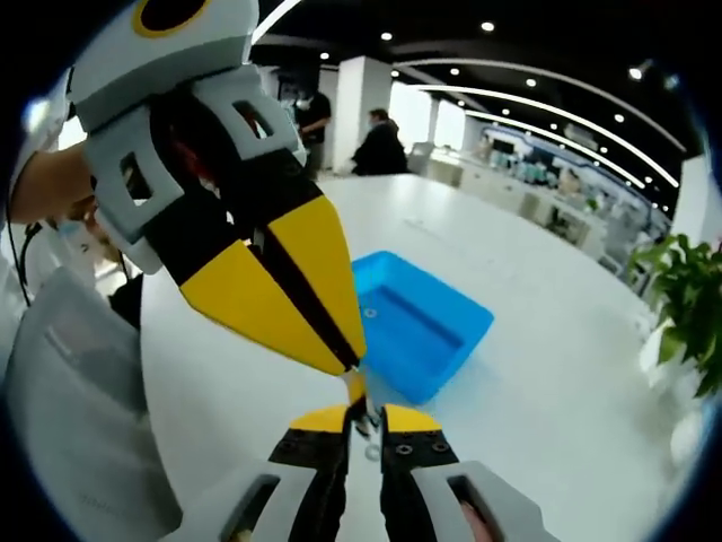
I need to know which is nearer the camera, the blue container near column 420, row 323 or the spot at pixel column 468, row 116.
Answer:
the blue container near column 420, row 323
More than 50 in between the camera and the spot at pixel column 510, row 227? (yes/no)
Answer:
no
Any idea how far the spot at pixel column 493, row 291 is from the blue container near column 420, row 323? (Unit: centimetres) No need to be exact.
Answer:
17 cm
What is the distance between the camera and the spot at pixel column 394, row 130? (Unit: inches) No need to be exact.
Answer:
62 in
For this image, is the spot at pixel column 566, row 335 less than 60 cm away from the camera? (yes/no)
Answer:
yes
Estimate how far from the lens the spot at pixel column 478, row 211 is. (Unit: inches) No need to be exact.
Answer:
29 in
